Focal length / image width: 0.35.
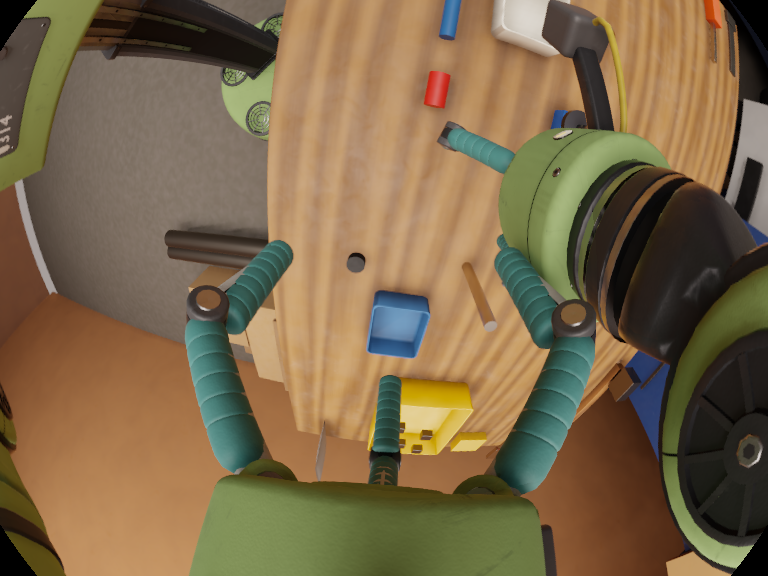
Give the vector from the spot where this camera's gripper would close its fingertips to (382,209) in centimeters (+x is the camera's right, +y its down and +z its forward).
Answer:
(-0.6, -11.8, 23.8)

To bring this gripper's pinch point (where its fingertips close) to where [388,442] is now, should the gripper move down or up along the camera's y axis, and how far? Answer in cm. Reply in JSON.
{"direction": "down", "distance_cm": 6.9}

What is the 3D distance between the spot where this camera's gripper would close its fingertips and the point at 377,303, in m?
0.280

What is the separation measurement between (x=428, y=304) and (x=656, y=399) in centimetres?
137.0

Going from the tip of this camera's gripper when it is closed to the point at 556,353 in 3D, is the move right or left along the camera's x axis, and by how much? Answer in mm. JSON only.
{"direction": "right", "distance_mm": 41}

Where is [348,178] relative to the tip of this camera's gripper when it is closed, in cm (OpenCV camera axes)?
(-5.2, -15.7, 21.4)

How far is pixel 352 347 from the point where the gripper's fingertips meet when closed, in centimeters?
41.3

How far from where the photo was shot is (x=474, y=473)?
1444mm

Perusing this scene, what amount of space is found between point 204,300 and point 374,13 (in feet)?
1.227

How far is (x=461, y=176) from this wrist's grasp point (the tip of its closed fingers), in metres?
0.278

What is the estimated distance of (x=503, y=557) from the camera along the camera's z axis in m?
0.023

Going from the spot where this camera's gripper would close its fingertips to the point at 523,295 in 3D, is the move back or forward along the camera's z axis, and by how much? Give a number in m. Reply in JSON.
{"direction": "back", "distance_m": 0.048}

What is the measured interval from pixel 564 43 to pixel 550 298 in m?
0.109

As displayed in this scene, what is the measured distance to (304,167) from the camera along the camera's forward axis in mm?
335

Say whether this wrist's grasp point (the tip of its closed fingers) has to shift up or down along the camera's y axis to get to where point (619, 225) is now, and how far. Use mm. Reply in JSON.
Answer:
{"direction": "up", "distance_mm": 26}

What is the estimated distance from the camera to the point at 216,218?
1268 mm

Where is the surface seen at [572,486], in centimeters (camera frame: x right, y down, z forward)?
(140.9, 148.4, 129.3)

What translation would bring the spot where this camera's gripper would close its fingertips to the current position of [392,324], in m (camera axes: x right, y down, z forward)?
(0.011, 0.056, 0.351)

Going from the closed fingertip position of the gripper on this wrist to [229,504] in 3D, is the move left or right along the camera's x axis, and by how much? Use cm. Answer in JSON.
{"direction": "left", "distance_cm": 3.0}

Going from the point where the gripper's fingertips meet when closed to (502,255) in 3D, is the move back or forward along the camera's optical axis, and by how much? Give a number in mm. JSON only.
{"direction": "back", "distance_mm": 27}
